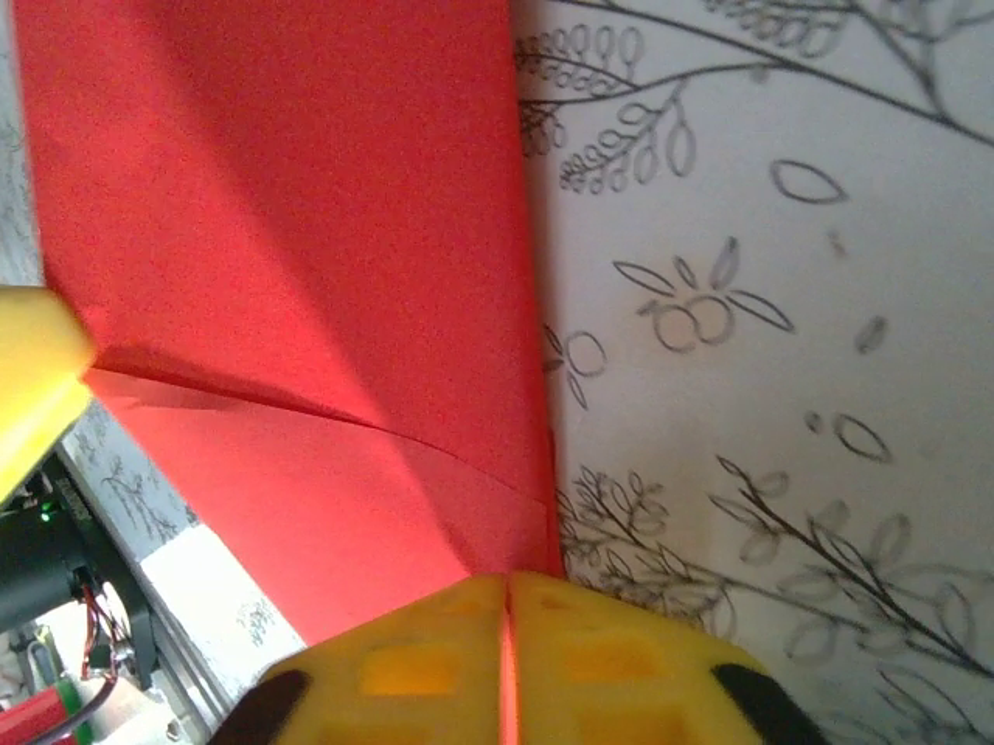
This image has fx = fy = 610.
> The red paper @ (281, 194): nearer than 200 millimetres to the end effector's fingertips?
yes
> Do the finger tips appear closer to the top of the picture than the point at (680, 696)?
yes
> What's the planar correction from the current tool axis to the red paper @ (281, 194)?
left: 36 millimetres, then up: 57 millimetres
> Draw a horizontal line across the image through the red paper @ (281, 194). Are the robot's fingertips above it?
no
